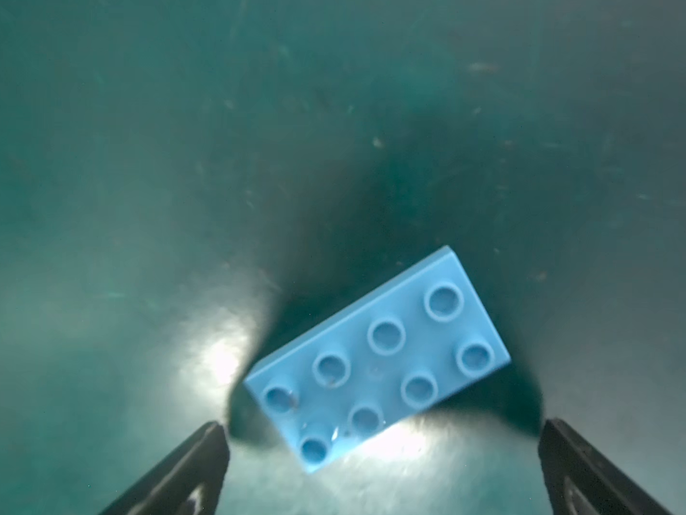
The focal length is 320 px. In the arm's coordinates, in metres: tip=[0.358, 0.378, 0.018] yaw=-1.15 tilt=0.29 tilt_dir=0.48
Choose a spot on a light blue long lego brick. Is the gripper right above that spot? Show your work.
Light blue long lego brick: at (410, 344)
Where the gripper would land: (375, 437)
Gap right in the image ≈ 0.009 m
Gap up in the image ≈ 0.032 m
Image right, in the arm's axes = (cos(yaw), sin(yaw)) = (cos(-1.15), sin(-1.15)) = (0.408, -0.913)
Image up, in the arm's axes = (-sin(yaw), cos(yaw)) = (0.913, 0.408)
Move = gap right * image right + gap up * image up = 0.009 * (0.408, -0.913) + 0.032 * (0.913, 0.408) = (0.033, 0.005) m
Goal = tip + move = (0.358, 0.378) + (0.033, 0.005) = (0.391, 0.383) m
Distance to move = sqrt(0.033^2 + 0.005^2) = 0.033 m
Lined up (within 0.02 m)? 0.033 >= 0.02, so no
